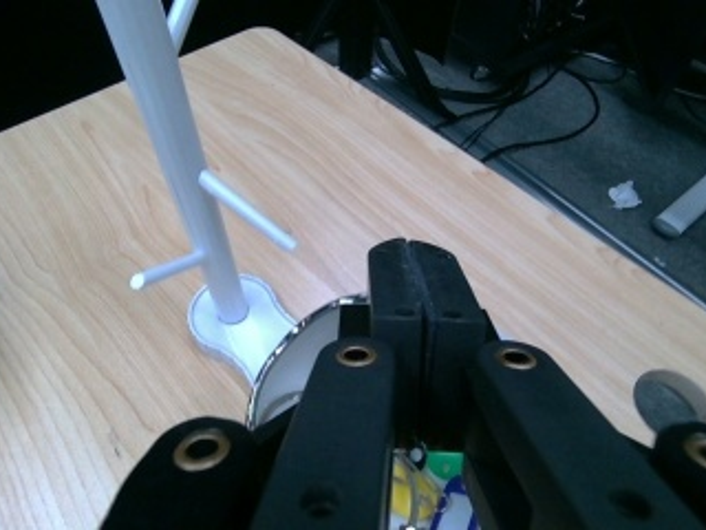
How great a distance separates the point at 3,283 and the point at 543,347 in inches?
15.12

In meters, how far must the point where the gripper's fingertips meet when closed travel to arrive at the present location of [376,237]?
0.265

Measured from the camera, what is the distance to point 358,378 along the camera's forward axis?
69mm

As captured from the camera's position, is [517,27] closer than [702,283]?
No

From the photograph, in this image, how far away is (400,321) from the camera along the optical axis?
8.1cm

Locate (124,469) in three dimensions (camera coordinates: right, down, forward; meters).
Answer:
(-0.130, 0.116, 0.276)

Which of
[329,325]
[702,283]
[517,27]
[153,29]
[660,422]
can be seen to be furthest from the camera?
[517,27]

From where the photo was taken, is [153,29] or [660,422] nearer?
[153,29]

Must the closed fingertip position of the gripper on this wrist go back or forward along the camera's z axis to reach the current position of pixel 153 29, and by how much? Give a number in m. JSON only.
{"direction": "forward", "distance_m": 0.054}

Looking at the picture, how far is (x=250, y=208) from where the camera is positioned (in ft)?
0.739

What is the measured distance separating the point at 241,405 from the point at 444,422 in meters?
0.238

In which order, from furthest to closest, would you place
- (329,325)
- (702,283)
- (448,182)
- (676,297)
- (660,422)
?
(702,283) → (448,182) → (676,297) → (660,422) → (329,325)

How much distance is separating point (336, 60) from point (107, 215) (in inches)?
53.15

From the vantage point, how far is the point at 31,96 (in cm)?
90.5

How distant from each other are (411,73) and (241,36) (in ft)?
3.129

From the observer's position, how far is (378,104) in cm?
47.3

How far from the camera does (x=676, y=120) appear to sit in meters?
1.447

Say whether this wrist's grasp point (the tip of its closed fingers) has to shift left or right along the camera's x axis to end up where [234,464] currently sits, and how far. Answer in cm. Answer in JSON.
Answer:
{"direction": "left", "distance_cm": 2.6}

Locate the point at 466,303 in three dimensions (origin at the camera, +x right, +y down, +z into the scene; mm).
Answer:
(20, 7, 84)

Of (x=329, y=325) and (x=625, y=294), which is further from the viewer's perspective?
(x=625, y=294)

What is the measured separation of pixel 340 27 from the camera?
1427 mm

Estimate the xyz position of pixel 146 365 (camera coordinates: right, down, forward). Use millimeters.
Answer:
(-133, 65, 313)

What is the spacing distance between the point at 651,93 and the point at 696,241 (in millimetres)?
429

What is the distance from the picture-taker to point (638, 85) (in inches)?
61.05

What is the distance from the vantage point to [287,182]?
0.410m

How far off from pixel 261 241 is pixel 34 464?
0.648ft

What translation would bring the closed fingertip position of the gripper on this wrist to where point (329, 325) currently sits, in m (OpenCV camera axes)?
(-0.023, 0.022, 0.115)
